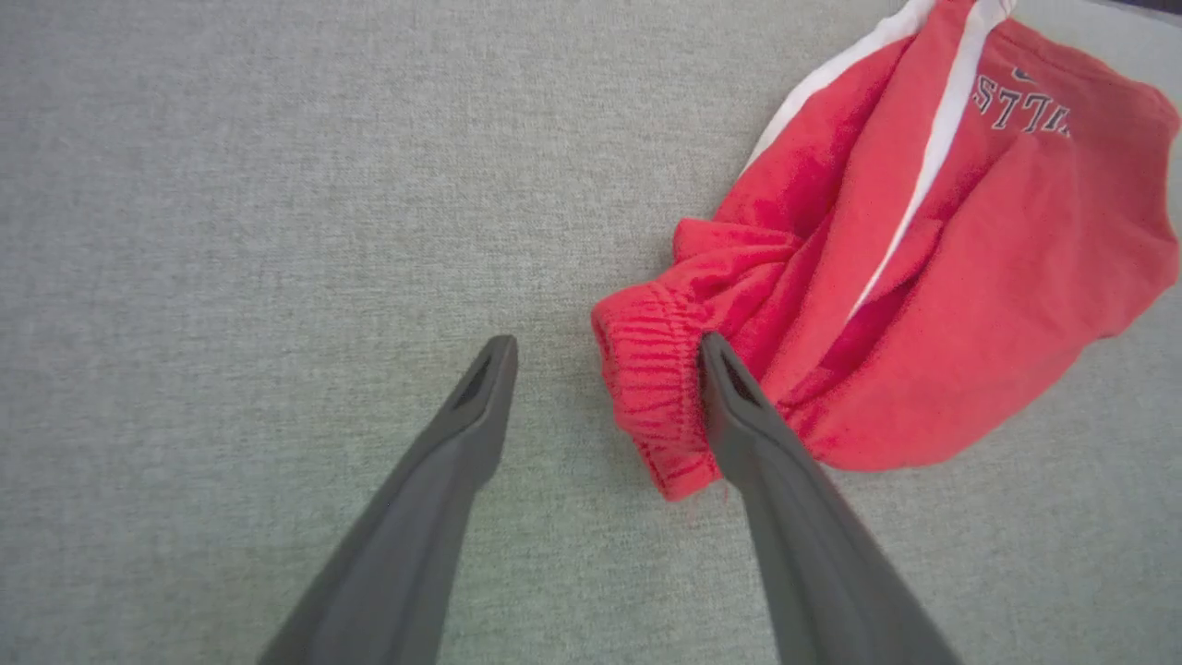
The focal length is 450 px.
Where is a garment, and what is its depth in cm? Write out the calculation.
Location: (937, 241)
Edges: (774, 116), (1007, 416)
Size in pixels = sqrt((1007 - 774)^2 + (416 - 116)^2) = 380 px
Actual size ≈ 12.9 cm
Distance = focal length * actual size / size in pixels = 450 * 12.9 / 380 = 15.3 cm
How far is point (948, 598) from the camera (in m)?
0.144
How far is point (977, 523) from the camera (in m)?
0.151
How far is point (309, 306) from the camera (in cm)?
13.1
